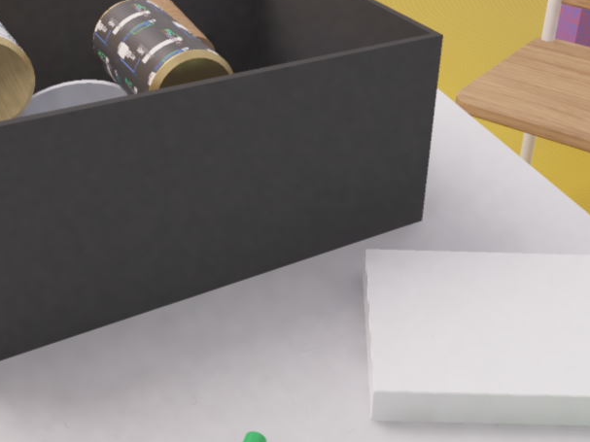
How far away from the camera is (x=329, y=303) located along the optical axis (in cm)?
62.5

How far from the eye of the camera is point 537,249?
2.259 feet

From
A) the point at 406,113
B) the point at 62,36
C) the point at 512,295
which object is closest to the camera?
the point at 512,295

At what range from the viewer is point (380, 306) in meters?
0.581

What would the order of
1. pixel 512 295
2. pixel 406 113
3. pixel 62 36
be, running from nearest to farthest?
pixel 512 295, pixel 406 113, pixel 62 36

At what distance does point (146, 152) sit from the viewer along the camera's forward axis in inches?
21.59

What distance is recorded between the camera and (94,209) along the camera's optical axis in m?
0.550

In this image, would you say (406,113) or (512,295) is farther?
(406,113)

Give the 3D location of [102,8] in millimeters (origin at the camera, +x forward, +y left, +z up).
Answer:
(793, 182, 202)

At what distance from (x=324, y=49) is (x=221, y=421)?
39.0 centimetres

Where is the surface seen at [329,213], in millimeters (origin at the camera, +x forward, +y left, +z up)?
(661, -28, 6)

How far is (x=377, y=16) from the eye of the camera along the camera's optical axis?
0.688 m

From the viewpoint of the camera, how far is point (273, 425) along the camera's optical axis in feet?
1.716

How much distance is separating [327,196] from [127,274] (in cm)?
16.5

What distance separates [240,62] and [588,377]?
524mm

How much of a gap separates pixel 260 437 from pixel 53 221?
19.0cm

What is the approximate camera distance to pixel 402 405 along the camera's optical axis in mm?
518

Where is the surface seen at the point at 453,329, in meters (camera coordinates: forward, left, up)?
(0.561, -0.108, -0.074)

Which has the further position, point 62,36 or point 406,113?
point 62,36

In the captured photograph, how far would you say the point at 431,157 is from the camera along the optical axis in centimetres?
81.9

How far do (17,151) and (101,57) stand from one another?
15.9cm

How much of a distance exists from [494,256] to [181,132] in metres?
0.257
